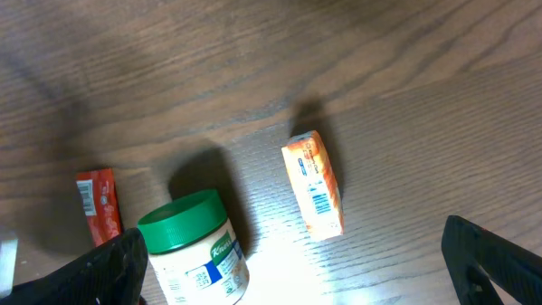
(1) tool tip to the jar at x=195, y=255, in tool frame
Solution: 0.065 metres left / 0.090 metres down / 0.083 metres forward
(2) From the tips of the fingers, how far is it to the orange box at x=314, y=184?
Solution: 0.113 metres
(3) What lateral correction lines the TCP up with the red packet at x=95, y=182?
Solution: 0.176 metres left
(4) How much approach distance remains between the fingertips and the red packet at x=95, y=182?
Solution: 0.153 metres
